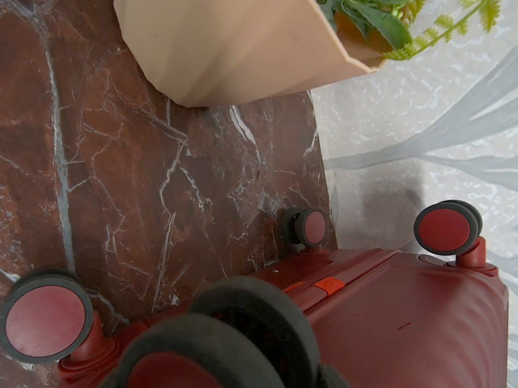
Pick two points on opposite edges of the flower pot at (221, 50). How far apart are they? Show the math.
True size ≈ 20.7 cm
Edge pixels: (131, 51), (384, 51)
Apparent size = 384 - 131 = 253 px
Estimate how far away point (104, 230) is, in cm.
24.4
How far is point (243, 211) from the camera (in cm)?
36.0
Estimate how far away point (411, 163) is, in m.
0.42
